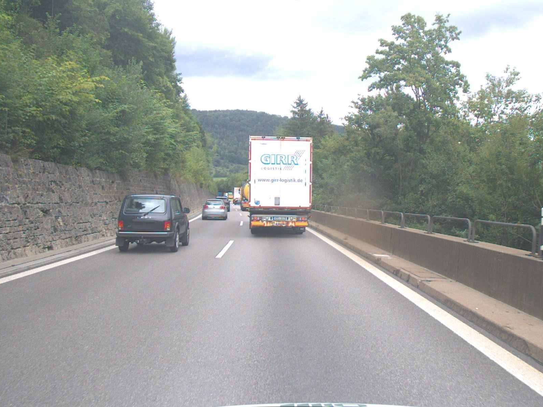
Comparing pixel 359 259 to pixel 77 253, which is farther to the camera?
pixel 77 253

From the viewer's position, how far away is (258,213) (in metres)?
22.6

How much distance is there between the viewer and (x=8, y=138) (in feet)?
46.2

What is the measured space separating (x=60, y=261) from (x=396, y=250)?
28.2 feet

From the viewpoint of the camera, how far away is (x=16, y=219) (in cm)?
1350

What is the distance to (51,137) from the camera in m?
16.8

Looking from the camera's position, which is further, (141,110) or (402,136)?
(402,136)

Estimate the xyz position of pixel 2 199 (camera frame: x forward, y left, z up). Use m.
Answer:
(13.00, 6.24, 0.09)

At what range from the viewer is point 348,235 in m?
22.7

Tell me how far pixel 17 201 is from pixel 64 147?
417cm

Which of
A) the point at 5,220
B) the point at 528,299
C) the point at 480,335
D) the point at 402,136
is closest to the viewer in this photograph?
the point at 480,335

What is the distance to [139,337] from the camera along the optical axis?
6198 mm

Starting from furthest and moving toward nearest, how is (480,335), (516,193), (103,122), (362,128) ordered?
(362,128) → (103,122) → (516,193) → (480,335)

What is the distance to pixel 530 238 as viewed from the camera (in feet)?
67.2

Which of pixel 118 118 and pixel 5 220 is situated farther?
pixel 118 118

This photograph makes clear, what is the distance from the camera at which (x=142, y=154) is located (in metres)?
28.2

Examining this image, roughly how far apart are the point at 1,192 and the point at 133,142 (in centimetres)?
1130

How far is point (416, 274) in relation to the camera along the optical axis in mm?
10622

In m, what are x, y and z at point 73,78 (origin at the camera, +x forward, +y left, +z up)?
(18.43, 6.55, 3.95)

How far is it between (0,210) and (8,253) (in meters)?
0.99

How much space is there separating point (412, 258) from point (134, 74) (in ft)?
54.2

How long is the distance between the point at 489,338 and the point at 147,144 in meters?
25.9

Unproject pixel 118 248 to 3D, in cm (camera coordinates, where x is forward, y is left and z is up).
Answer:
(1514, 416, -117)
